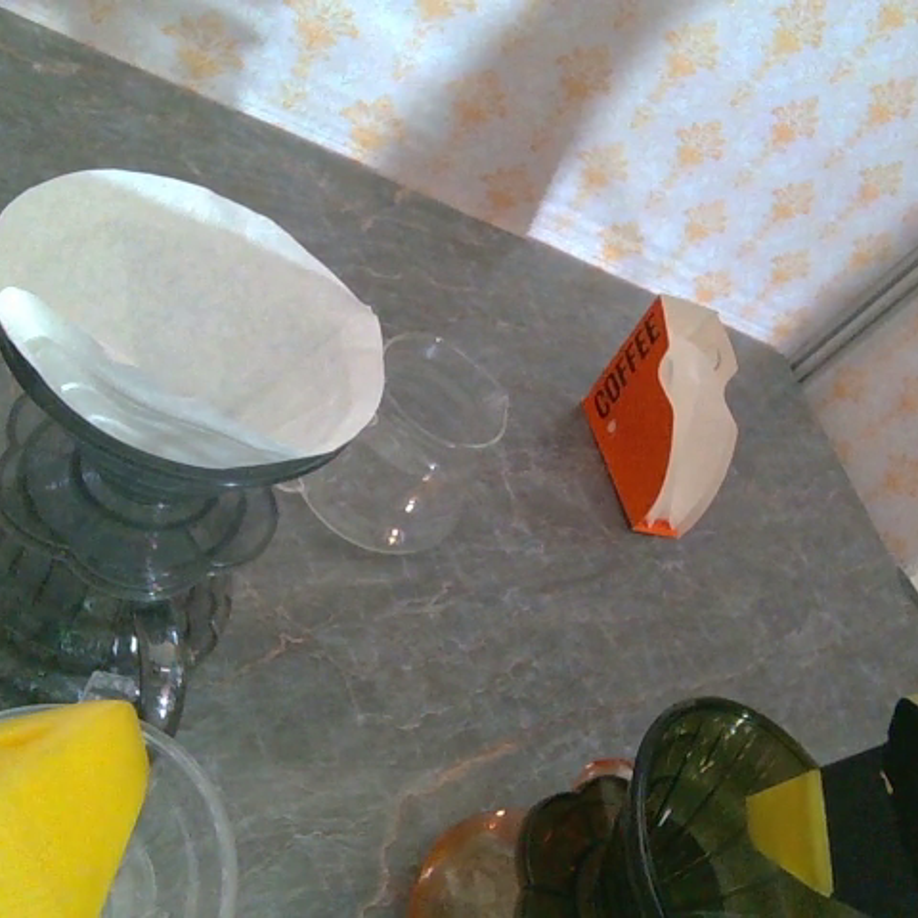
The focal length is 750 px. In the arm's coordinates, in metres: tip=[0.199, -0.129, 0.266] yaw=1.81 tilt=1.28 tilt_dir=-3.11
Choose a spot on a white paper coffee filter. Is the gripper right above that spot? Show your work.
White paper coffee filter: pixel (174, 316)
Where the gripper would land: below the image
Error right in the image: about -0.062 m
Error up in the image: about 0.159 m
Image right, in the arm's axes = (cos(yaw), sin(yaw)) = (cos(1.81), sin(1.81)) = (-0.237, 0.972)
Image up, in the arm's axes = (-sin(yaw), cos(yaw)) = (-0.972, -0.237)
Move = error right * image right + error up * image up = -0.062 * (-0.237, 0.972) + 0.159 * (-0.972, -0.237) = (-0.140, -0.098) m
Goal = tip + move = (0.199, -0.129) + (-0.140, -0.098) = (0.059, -0.227) m
Length of the move = sqrt((-0.140)^2 + (-0.098)^2) = 0.171 m
Lined up (within 0.02 m)? 0.171 >= 0.02, so no
